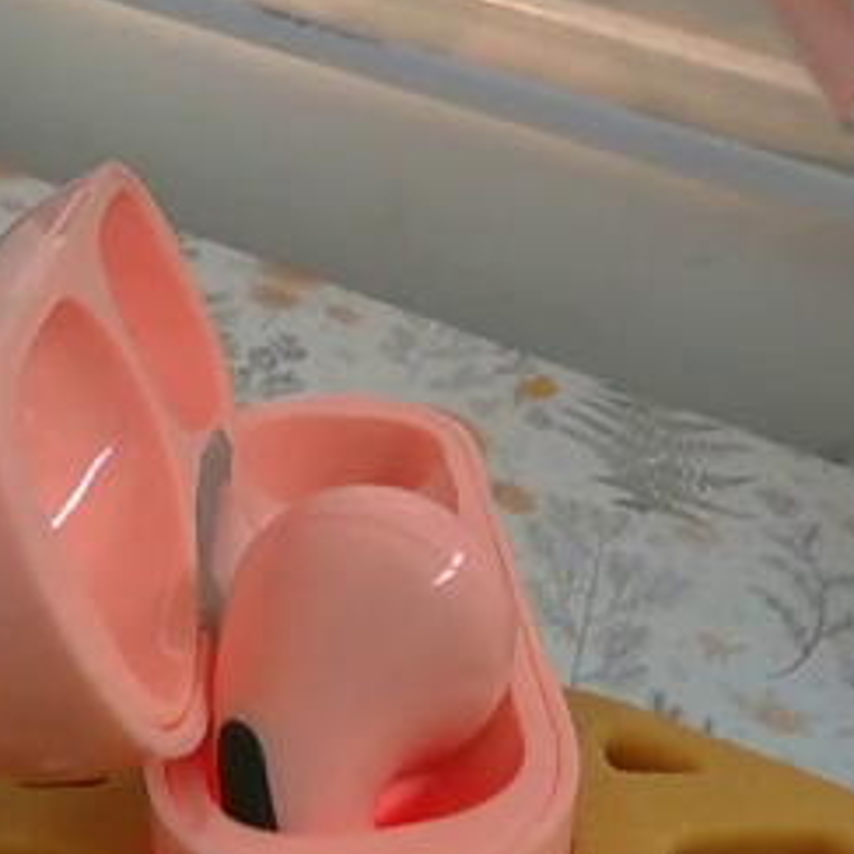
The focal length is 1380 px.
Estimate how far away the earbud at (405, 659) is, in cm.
7.0
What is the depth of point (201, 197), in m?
0.893
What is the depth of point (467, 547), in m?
0.070
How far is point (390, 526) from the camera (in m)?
0.068
